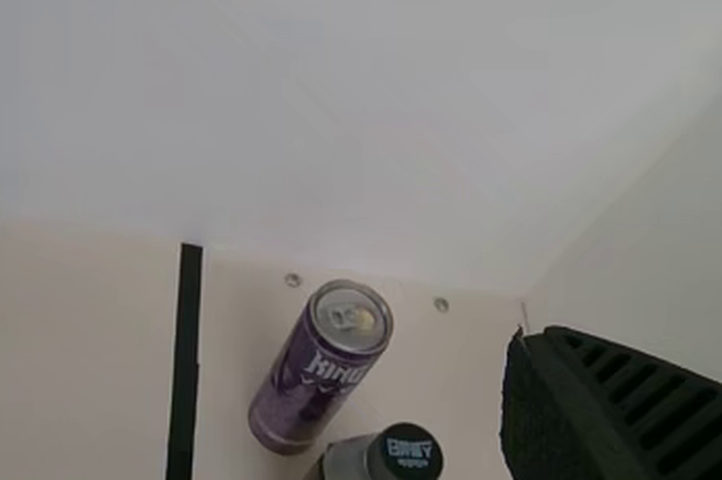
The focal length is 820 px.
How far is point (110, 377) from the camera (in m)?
0.604
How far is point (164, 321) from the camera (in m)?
0.644
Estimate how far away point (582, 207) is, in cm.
66.3
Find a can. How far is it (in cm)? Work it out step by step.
Pixel: (340, 334)
Opposite edges: (283, 347), (353, 388)
Apparent size = √((353 - 283)² + (388 - 347)²) = 81 px
Real size ≈ 5.2 cm
Depth = focal length · real size / apparent size = 820 · 5.2 / 81 = 52.6 cm
